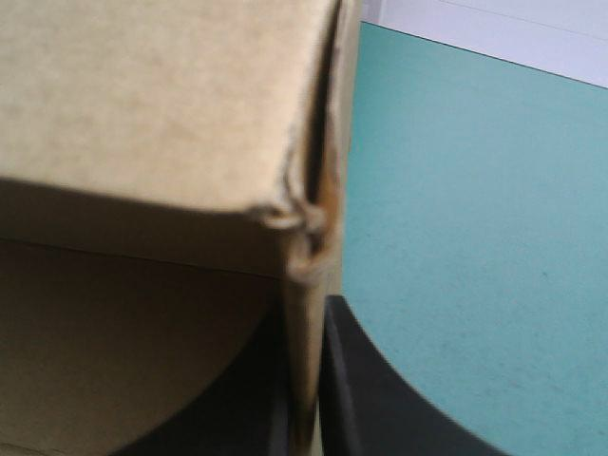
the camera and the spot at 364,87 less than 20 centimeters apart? No.
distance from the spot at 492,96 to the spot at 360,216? 17.5 centimeters.
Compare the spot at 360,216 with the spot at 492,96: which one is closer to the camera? The spot at 360,216.
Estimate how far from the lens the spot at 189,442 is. 6.1 centimeters.
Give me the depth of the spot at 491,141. 36.1 centimeters.
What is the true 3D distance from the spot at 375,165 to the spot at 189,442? 29.3 centimeters.
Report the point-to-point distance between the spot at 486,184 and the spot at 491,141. 4.6 centimeters.
